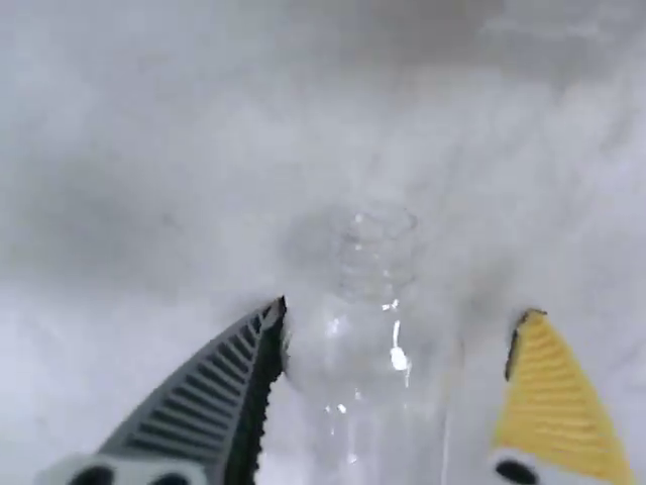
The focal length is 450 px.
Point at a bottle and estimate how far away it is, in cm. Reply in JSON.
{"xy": [364, 366], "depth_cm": 12.7}
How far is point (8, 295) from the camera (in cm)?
12.6
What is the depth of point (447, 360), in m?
0.13
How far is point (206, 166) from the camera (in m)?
0.11
